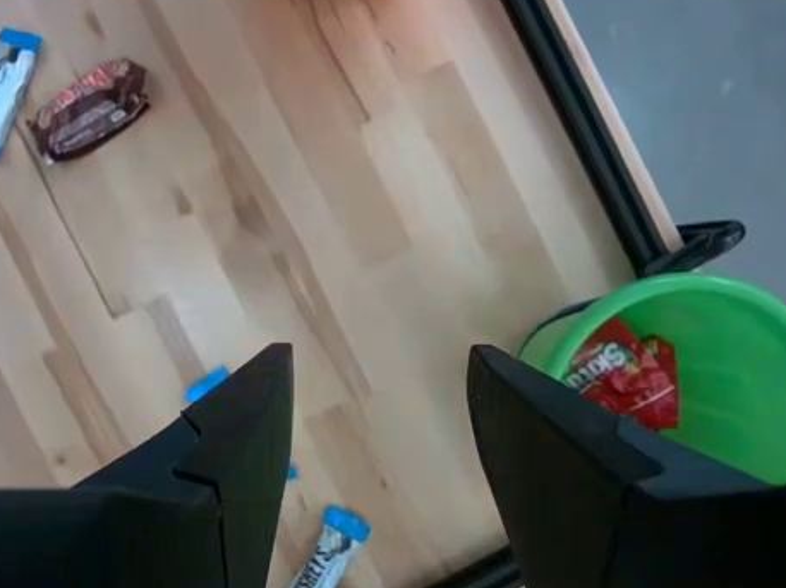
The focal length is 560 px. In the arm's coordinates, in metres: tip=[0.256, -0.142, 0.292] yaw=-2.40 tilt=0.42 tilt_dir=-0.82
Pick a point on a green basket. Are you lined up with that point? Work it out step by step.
Green basket: pixel (774, 412)
Where the gripper would land: (358, 332)
Offset right in the picture ≈ 0.234 m
Offset up in the picture ≈ -0.042 m
Picture right, in the arm's axes = (cos(yaw), sin(yaw)) = (cos(-2.40), sin(-2.40)) = (-0.737, -0.675)
Picture up, in the arm's axes = (-sin(yaw), cos(yaw)) = (0.675, -0.737)
Move = offset right × picture right + offset up × picture up = 0.234 × (-0.737, -0.675) + (-0.042) × (0.675, -0.737) = (-0.201, -0.127) m
Target = tip + move = (0.256, -0.142) + (-0.201, -0.127) = (0.055, -0.269) m
Distance to move = √((-0.201)² + (-0.127)²) = 0.238 m
Lined up (within 0.02 m)? 0.238 ≥ 0.02, so no
